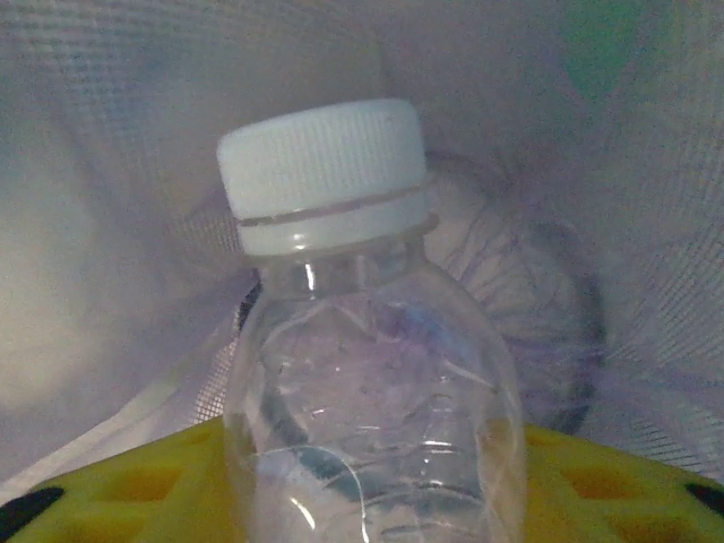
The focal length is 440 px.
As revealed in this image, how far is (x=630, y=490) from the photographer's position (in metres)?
0.067

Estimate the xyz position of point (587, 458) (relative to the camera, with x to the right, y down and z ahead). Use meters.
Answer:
(0.037, 0.030, 0.072)

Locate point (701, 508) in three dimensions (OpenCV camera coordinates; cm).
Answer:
(4.4, 3.0, 5.7)

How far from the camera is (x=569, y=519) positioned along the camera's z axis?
0.058m

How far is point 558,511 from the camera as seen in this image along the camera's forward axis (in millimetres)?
61

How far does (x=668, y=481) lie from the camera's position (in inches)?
2.51

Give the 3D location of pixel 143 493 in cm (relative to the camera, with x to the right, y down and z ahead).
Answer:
(-3.6, 3.6, 7.2)

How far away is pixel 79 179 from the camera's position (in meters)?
0.253

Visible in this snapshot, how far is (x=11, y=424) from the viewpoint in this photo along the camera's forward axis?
28.0 cm

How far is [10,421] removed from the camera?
279 mm

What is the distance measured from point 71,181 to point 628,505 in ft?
0.972

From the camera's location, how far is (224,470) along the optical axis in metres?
0.075

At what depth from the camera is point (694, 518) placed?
0.184ft
